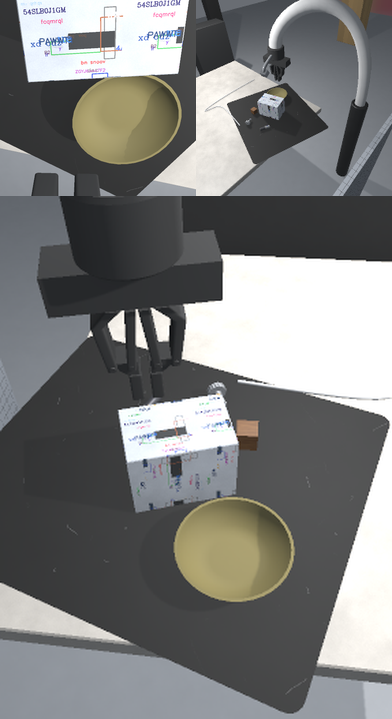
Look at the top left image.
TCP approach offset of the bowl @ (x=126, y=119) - 18.8 cm.
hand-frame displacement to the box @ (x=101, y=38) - Right by 2.3 cm, up by 4.2 cm and forward by 10.2 cm.
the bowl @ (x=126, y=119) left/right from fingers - Right by 7.0 cm.
